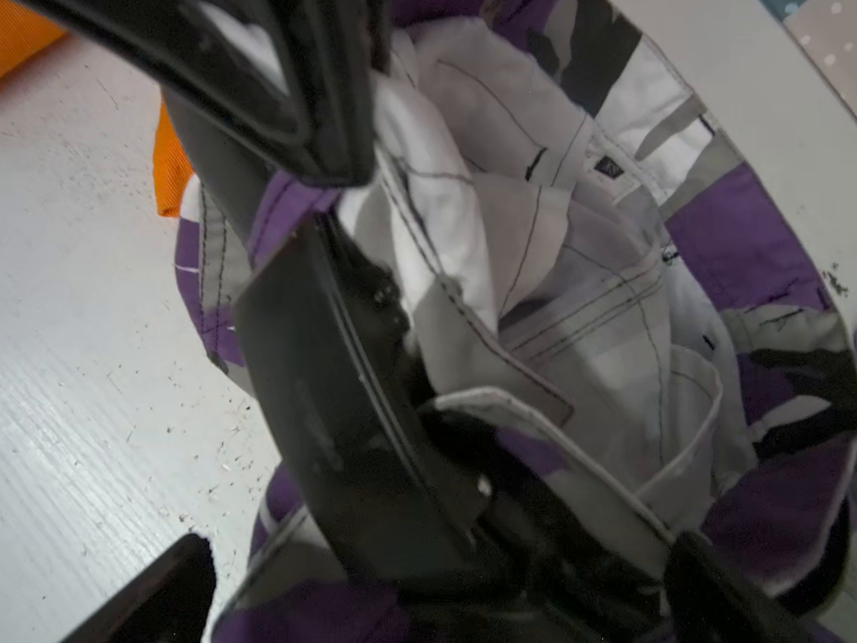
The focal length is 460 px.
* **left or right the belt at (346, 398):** Left.
